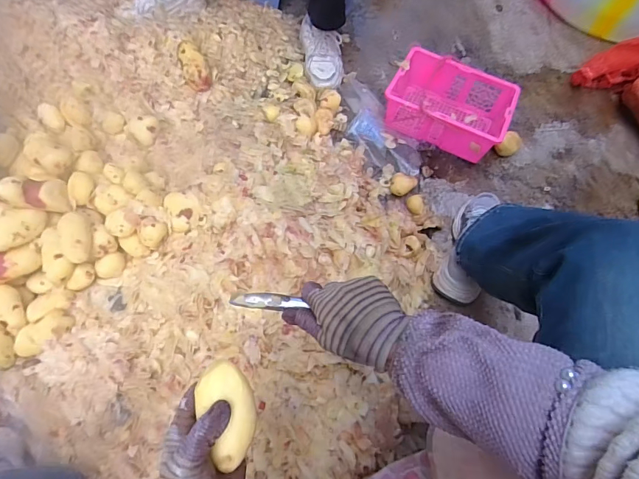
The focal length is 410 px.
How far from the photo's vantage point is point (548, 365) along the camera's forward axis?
0.336 meters

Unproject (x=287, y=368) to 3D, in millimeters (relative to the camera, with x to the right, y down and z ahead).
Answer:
(-52, 207, 659)

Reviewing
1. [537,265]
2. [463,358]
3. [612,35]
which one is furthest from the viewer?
[612,35]

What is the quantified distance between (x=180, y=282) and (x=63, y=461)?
34.9 cm

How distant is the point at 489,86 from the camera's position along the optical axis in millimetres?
1029

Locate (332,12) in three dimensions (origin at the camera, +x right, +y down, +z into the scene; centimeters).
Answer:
(3.0, -53.3, 95.8)

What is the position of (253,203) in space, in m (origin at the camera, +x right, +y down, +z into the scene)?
(-0.127, -0.071, 0.800)

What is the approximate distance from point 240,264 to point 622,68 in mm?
1109

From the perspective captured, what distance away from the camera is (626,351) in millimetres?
363

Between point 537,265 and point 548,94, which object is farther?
point 548,94

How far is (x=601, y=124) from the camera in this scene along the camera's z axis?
3.524 feet

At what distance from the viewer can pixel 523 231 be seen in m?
0.571

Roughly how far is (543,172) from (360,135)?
0.466m

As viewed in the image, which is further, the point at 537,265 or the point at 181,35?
the point at 181,35

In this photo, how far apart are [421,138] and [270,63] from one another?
1.586 feet

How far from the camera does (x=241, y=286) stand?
2.409ft

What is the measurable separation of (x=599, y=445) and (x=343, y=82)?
1032 millimetres

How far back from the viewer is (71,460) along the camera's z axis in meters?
0.700

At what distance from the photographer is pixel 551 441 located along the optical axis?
1.025 ft

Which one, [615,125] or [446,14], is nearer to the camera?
[615,125]

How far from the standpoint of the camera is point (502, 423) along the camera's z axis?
1.106 ft

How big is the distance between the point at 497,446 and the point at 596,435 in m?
0.075

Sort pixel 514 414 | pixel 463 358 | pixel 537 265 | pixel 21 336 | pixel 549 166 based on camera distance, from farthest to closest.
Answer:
pixel 549 166 > pixel 21 336 > pixel 537 265 > pixel 463 358 > pixel 514 414
